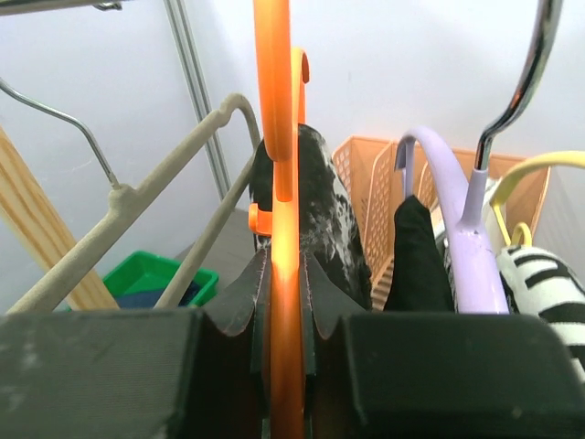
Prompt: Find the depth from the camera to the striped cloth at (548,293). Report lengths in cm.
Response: 17.8

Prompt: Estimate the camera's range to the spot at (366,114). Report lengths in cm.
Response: 64.7

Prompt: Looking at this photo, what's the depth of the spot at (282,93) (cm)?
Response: 9.2

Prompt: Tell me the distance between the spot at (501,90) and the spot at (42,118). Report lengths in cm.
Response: 74.6

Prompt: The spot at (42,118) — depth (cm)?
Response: 61.8

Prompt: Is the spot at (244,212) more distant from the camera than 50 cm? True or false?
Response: true

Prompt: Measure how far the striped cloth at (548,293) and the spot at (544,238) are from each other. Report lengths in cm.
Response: 50.1

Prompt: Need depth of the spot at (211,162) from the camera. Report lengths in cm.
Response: 93.8

